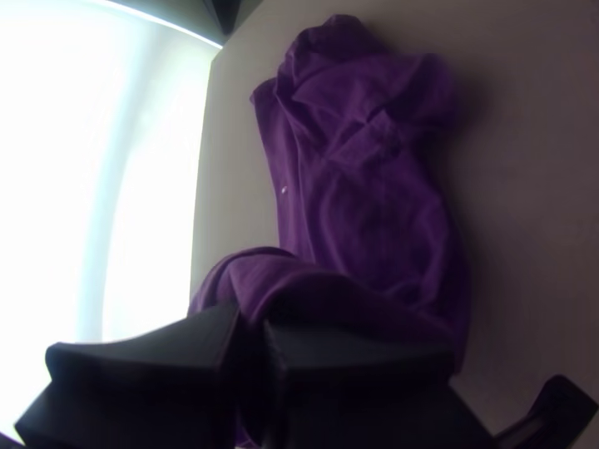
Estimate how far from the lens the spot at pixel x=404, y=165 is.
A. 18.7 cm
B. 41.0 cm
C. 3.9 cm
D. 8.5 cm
A.
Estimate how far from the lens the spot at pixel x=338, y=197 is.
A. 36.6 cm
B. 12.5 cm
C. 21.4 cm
C.
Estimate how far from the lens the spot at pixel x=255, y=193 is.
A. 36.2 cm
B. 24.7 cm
A.
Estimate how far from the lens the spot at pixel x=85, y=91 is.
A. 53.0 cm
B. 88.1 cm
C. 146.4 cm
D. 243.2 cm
A.
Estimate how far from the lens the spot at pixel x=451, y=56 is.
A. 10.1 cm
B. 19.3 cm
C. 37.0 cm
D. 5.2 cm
B.
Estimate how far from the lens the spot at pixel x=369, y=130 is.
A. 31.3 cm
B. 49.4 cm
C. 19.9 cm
C.
